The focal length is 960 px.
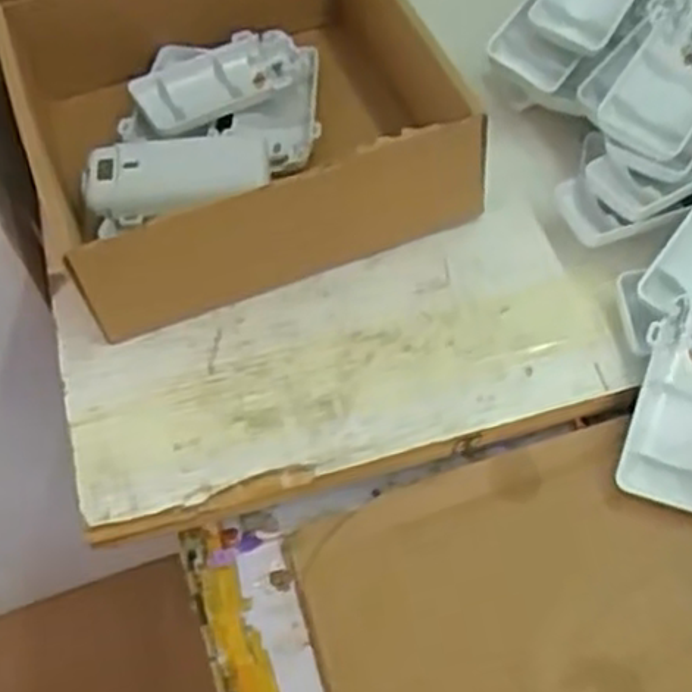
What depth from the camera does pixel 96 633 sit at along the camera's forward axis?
843 mm

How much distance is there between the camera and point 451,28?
0.640m

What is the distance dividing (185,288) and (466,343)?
0.138m

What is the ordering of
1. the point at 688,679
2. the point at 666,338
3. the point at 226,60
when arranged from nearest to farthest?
the point at 688,679 → the point at 666,338 → the point at 226,60

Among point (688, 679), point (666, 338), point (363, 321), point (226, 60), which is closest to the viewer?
point (688, 679)

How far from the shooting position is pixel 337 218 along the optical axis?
0.469 meters

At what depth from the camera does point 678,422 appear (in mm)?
421

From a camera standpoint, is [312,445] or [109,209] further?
[109,209]

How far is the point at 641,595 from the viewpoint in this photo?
1.307ft

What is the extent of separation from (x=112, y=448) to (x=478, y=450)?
168 millimetres

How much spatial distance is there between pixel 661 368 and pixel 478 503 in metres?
0.104

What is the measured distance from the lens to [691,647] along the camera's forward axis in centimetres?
38.2

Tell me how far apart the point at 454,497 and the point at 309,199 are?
15.5 cm

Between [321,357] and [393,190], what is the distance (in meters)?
0.088

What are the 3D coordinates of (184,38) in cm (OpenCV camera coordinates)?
(-9.4, -18.1, 59.0)

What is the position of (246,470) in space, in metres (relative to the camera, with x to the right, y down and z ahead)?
(-0.044, 0.057, 0.437)

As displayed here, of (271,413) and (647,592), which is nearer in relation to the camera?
(647,592)

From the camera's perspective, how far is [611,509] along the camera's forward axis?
41.9cm

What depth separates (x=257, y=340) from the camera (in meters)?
0.480

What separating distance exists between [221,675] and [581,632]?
153 millimetres

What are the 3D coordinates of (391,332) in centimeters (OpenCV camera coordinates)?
(2.3, -0.6, 47.3)

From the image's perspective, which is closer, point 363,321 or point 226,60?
point 363,321

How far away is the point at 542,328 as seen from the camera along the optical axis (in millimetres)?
467
